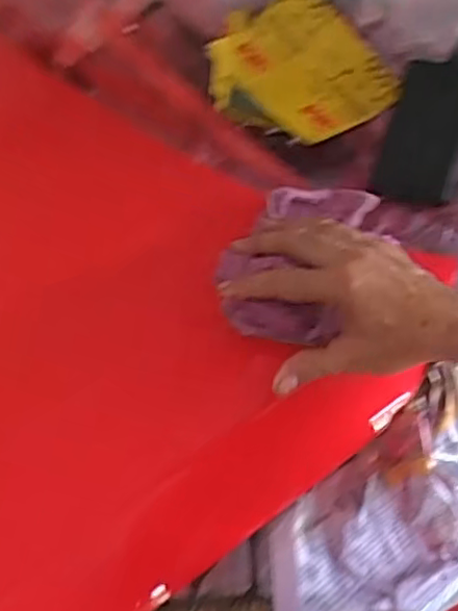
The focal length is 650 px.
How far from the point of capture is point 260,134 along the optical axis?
1.933 feet

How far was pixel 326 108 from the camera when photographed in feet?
1.935

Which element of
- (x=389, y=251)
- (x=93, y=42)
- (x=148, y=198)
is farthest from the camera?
(x=93, y=42)

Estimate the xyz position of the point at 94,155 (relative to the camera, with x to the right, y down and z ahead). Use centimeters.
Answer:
(-11.3, -12.3, 59.9)

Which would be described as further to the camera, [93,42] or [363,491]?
[93,42]

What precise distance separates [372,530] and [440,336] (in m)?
0.174

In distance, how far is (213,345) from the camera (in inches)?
23.78

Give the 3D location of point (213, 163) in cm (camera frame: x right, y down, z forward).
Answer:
(-1.0, -11.8, 59.1)

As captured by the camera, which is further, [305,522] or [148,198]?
[148,198]

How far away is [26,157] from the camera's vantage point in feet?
1.969

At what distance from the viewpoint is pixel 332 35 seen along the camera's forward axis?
2.015 feet

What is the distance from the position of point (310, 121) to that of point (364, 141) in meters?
0.050

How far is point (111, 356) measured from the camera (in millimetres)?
616

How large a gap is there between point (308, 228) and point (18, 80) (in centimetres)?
31.5

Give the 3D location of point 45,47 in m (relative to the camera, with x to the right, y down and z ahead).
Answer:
(-0.167, -0.233, 0.672)

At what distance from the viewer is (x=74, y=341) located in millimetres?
609

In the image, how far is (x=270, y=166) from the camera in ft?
1.934

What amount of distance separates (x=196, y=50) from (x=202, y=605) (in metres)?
0.463

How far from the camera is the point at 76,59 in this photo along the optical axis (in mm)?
660

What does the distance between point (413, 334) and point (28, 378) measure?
0.367 m

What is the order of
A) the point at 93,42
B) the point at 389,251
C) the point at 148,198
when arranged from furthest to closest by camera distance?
the point at 93,42 > the point at 148,198 > the point at 389,251

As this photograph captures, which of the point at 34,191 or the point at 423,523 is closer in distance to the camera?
the point at 423,523

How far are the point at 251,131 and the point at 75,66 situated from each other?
182mm
